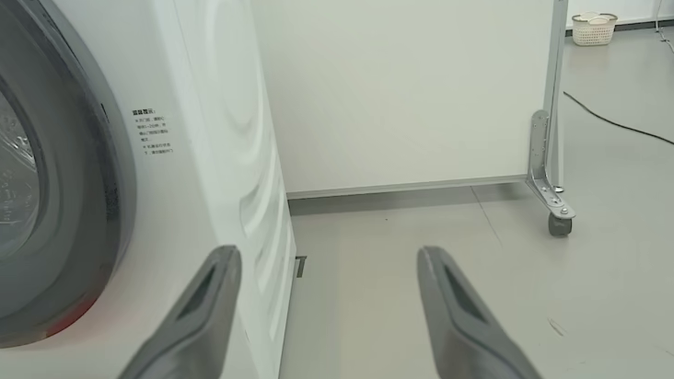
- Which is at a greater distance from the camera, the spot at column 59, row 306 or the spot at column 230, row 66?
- the spot at column 230, row 66
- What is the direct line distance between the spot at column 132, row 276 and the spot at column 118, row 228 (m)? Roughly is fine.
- 0.09 m
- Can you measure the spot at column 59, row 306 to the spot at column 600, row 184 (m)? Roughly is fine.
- 1.13 m
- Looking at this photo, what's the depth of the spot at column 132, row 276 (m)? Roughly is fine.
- 0.47 m
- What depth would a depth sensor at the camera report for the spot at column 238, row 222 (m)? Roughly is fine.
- 0.52 m
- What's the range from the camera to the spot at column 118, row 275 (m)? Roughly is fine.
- 0.47 m
